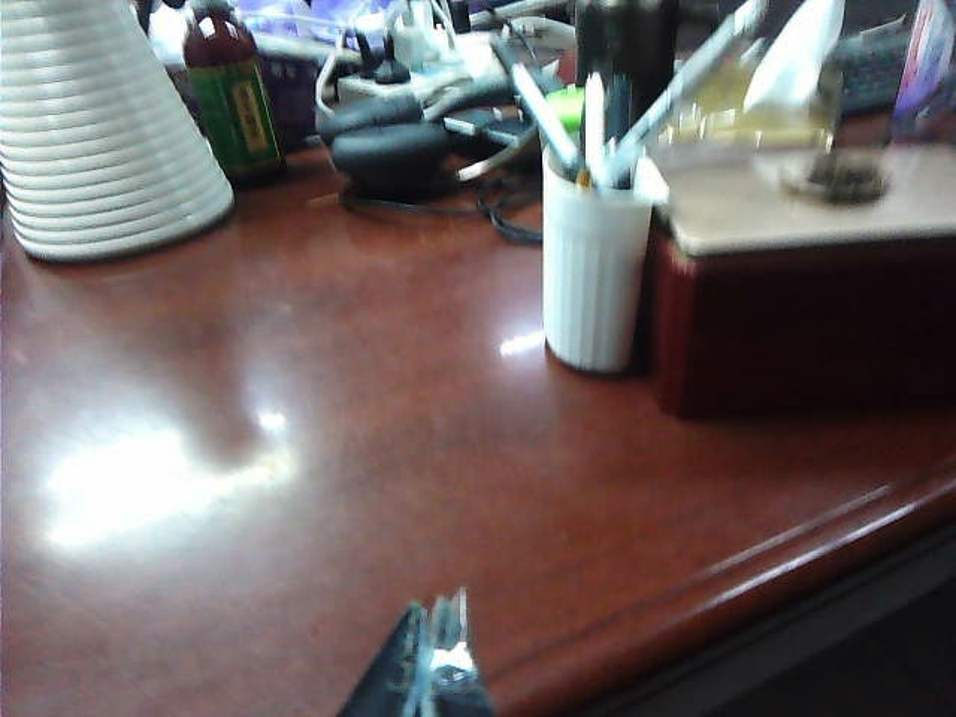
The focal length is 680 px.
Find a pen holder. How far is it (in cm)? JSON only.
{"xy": [595, 227], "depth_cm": 30.5}
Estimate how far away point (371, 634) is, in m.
0.24
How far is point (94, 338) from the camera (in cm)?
43.2
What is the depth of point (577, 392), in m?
0.34
